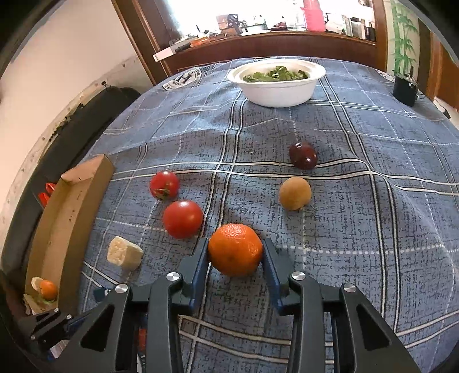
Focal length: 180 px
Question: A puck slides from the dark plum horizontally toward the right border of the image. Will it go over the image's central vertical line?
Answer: No.

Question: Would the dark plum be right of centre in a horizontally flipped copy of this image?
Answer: No.

